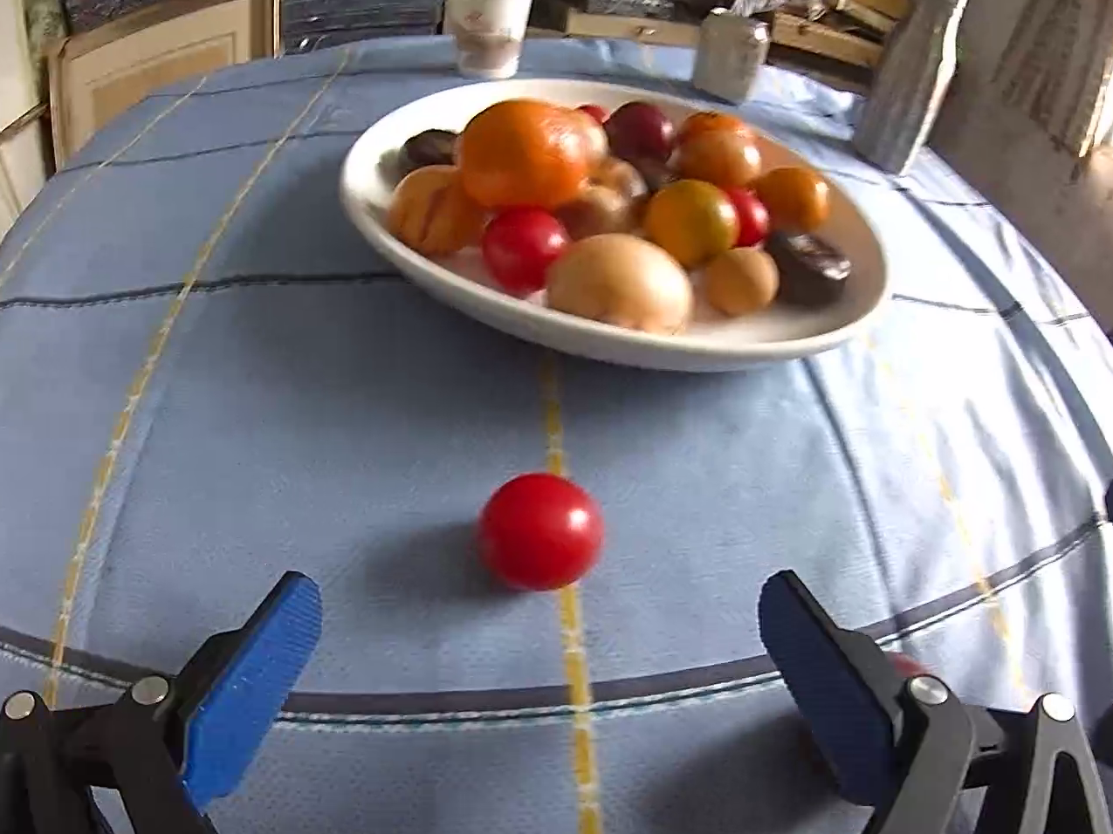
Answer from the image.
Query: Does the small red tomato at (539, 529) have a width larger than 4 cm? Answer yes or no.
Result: no
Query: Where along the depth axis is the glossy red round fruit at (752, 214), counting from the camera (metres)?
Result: 0.211
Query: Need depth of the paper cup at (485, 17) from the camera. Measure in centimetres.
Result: 34.3
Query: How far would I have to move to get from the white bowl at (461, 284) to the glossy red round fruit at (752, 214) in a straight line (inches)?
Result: 5.6
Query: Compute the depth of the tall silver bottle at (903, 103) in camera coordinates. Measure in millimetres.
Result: 339
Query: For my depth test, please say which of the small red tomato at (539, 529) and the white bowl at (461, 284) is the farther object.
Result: white bowl
